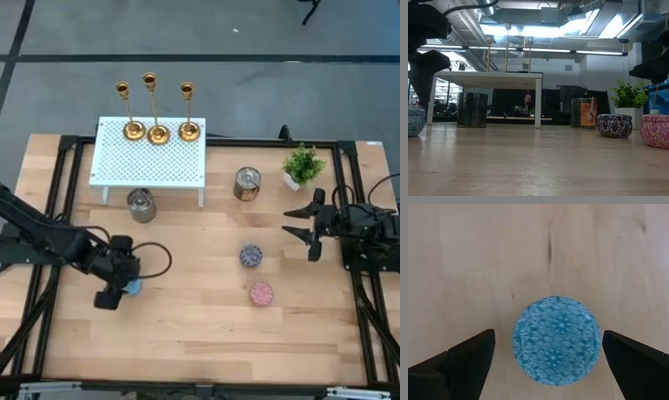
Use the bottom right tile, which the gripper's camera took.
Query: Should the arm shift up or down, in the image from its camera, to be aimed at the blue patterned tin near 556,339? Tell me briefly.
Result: Down in the wrist-cam view.
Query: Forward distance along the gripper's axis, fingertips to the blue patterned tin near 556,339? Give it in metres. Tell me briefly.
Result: 0.016 metres in the pointing direction.
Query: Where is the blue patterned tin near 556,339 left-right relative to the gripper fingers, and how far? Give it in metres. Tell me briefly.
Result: Estimate: 0.007 metres to the right.
